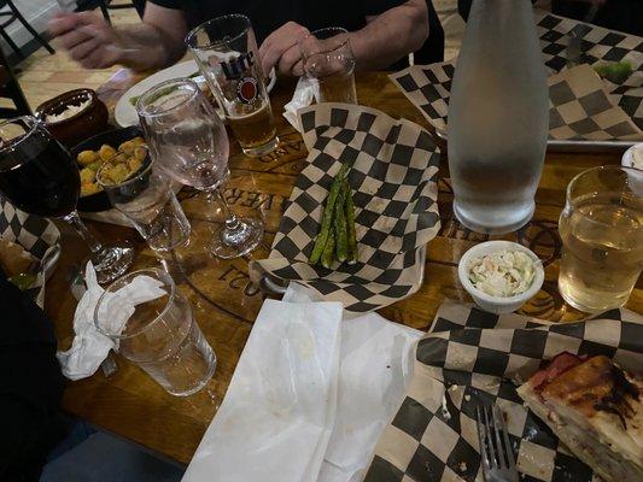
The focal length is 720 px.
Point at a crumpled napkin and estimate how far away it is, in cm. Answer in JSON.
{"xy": [111, 313], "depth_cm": 62.2}
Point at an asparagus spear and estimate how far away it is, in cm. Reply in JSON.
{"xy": [328, 216], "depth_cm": 69.3}
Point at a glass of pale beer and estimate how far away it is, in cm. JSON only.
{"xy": [235, 78], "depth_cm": 76.5}
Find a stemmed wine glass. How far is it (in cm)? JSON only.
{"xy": [194, 153], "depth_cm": 69.7}
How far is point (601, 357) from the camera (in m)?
0.515
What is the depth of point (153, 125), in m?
0.664
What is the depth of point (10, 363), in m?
0.587
